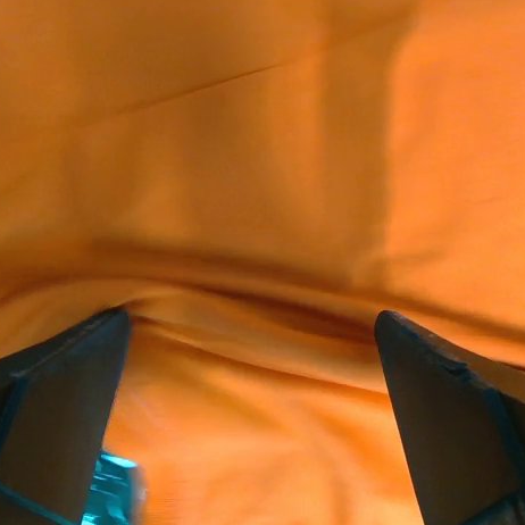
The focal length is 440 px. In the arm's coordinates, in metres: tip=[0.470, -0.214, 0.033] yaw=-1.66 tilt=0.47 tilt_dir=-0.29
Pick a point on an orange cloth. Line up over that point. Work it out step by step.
Orange cloth: pixel (253, 167)
Where the gripper would land: (251, 322)
Gap right in the picture ≈ 0.001 m
Gap up in the picture ≈ 0.050 m
Picture right, in the arm's axes = (cos(yaw), sin(yaw)) = (cos(-1.66), sin(-1.66)) = (-0.089, -0.996)
Picture up, in the arm's axes = (-sin(yaw), cos(yaw)) = (0.996, -0.089)
Move = gap right * picture right + gap up * picture up = 0.001 * (-0.089, -0.996) + 0.050 * (0.996, -0.089) = (0.050, -0.005) m
Target = tip + move = (0.470, -0.214) + (0.050, -0.005) = (0.520, -0.219) m
Distance to move = sqrt(0.050^2 + (-0.005)^2) = 0.050 m
Lined up before the move (within 0.02 m)? 0.050 >= 0.02, so no
